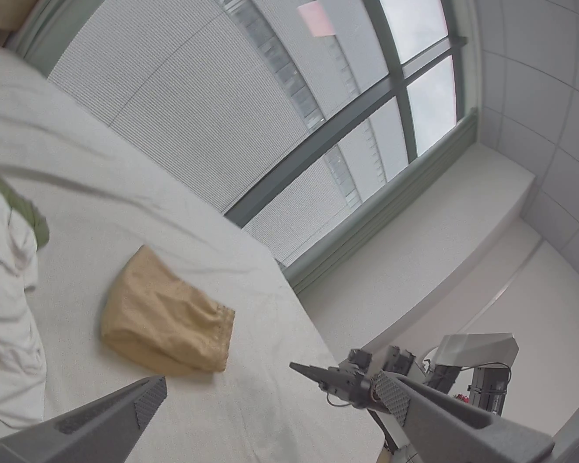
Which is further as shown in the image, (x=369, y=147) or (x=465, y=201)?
(x=465, y=201)

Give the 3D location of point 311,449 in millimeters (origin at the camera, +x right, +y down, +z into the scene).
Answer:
(67, 514, 391)

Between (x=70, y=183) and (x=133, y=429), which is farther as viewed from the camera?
(x=70, y=183)

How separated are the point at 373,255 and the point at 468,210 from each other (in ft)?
3.462

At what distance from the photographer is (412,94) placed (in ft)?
5.194

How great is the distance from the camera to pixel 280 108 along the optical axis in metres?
1.308

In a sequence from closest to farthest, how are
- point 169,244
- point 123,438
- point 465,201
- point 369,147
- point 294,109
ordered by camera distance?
1. point 123,438
2. point 169,244
3. point 294,109
4. point 369,147
5. point 465,201

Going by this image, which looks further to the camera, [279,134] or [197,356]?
[279,134]

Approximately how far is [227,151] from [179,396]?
4.210 feet

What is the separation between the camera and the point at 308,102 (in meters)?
1.373

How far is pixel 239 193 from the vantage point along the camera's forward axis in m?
1.516

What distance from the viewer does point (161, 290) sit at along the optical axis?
1.252 ft

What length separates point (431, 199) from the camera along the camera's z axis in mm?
2096

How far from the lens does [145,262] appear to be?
402mm

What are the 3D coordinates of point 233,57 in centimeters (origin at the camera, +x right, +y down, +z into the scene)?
(-26.1, -90.4, 100.9)

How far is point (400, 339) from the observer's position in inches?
84.08

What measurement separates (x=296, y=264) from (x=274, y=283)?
2.454ft

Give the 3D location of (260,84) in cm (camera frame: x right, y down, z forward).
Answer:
(-14.3, -82.7, 116.6)

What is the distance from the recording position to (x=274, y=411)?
0.416m

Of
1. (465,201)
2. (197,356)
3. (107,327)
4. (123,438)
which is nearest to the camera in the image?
(123,438)

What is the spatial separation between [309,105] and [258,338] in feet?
4.551

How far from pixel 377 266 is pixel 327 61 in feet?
5.474

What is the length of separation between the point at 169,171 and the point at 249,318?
0.962 meters
